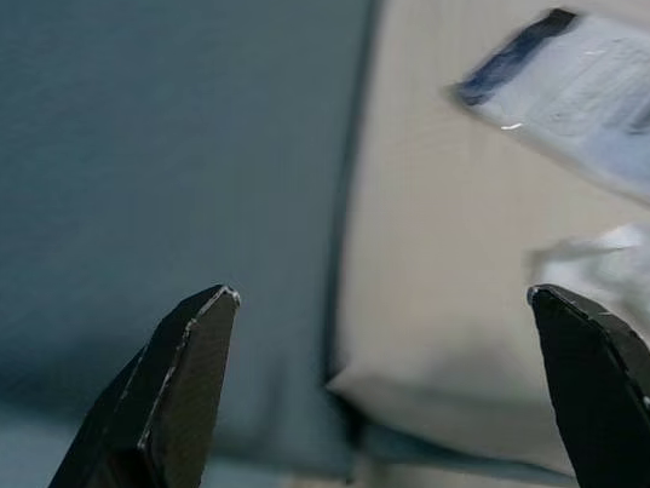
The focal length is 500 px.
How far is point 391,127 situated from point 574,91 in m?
0.175

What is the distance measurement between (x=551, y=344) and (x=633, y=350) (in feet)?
0.077

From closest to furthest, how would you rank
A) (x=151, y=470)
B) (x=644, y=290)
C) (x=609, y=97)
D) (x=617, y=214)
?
(x=151, y=470) < (x=644, y=290) < (x=617, y=214) < (x=609, y=97)

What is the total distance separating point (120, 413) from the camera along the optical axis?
7.1cm

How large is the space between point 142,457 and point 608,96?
49.8 cm

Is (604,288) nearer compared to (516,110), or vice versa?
(604,288)

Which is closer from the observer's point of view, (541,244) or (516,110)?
(541,244)

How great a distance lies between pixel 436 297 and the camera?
0.397m

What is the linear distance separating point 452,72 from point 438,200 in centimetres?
16.7

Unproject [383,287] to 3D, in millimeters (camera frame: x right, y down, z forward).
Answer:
(49, 37, 416)

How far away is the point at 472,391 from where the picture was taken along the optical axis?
0.352 metres

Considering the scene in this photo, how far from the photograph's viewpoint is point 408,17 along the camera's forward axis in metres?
0.593

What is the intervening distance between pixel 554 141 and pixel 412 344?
225 millimetres

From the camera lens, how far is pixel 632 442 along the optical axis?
0.229ft

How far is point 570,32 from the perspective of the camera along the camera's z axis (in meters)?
0.504

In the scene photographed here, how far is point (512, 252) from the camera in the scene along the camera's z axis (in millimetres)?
396

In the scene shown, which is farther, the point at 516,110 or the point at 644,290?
the point at 516,110

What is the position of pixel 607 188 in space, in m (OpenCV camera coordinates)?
(0.233, -0.046, 0.400)

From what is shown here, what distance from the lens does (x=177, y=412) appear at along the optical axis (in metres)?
0.076

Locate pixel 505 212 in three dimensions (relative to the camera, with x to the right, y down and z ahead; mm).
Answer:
(154, -27, 418)

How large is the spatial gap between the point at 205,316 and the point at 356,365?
317 millimetres

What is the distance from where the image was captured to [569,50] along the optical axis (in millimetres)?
489

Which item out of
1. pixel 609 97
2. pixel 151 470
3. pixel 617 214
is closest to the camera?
pixel 151 470
